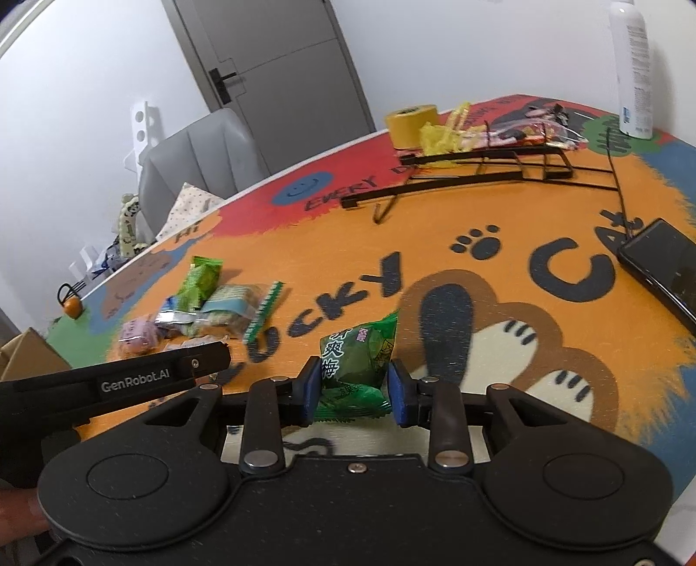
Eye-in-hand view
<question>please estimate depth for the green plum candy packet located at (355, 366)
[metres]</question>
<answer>0.130 metres</answer>
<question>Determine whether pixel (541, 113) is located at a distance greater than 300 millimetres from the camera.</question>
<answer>Yes</answer>
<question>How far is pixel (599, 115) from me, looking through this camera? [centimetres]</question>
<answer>38.2 centimetres</answer>
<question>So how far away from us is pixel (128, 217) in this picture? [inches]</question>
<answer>53.8 inches</answer>
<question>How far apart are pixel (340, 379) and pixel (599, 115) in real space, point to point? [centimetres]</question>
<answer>59.3 centimetres</answer>
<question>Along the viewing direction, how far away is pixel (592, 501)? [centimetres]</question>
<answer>3.6 centimetres</answer>
